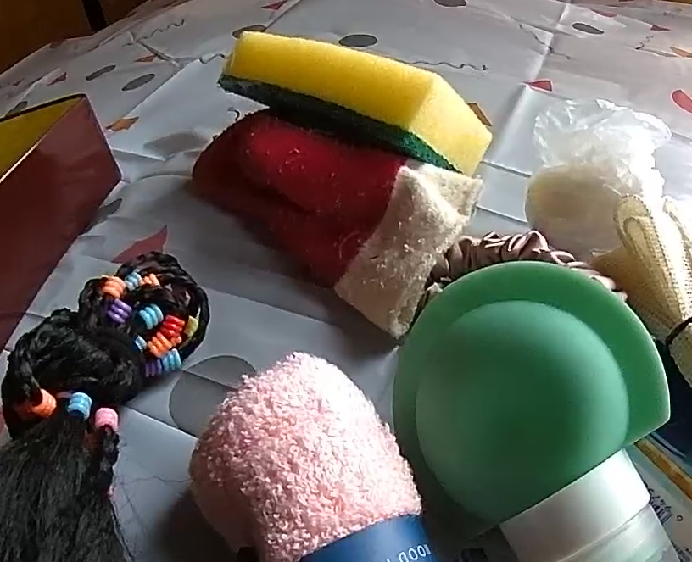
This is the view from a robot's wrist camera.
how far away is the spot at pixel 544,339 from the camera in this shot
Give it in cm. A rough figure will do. Its depth is about 11 centimeters.
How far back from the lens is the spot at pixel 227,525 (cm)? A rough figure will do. It's roughly 11 centimeters from the lens.
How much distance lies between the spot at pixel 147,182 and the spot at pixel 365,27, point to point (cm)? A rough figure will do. Estimated: 26 centimeters.
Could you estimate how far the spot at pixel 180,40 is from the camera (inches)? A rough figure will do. Estimated at 18 inches.
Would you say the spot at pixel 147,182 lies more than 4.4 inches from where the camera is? Yep
